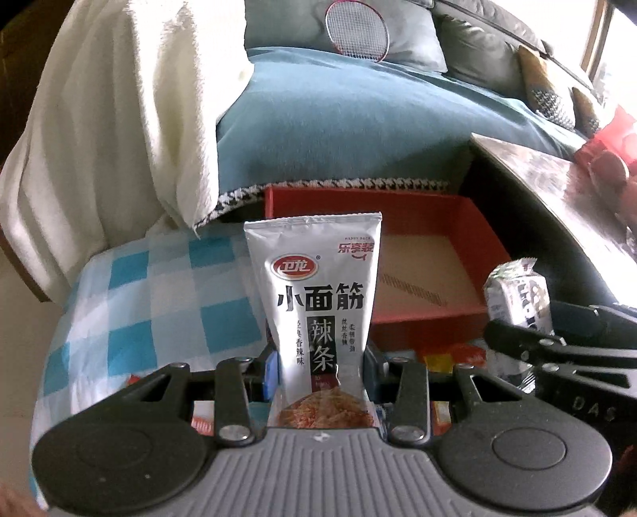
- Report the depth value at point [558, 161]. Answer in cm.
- 43 centimetres
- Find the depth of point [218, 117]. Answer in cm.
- 31 centimetres
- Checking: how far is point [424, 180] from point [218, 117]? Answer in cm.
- 30 centimetres
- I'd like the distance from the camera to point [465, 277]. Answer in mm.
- 367 millimetres
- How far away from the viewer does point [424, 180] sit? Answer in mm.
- 396 millimetres
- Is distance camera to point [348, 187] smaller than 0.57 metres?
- Yes
